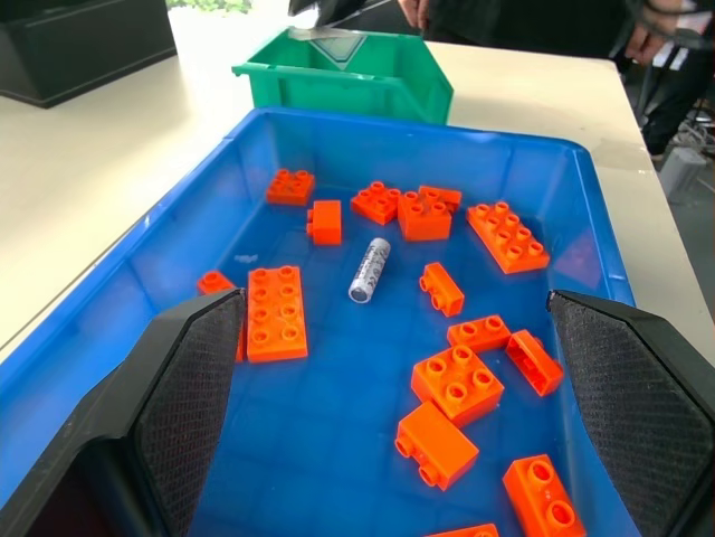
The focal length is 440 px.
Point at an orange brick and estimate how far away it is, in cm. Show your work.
Position in the image: (544, 509)
Opposite edges: (517, 514), (564, 491)
Span in the image = √((564 - 517)² + (514 - 491)²) = 52 px
Actual span ≈ 2.0 cm
Depth = focal length · actual span / span in the image = 440 · 2.0 / 52 = 16.9 cm
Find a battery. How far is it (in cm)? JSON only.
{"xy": [371, 267], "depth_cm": 25.8}
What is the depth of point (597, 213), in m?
0.230
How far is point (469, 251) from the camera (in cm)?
28.7
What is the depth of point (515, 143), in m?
0.290
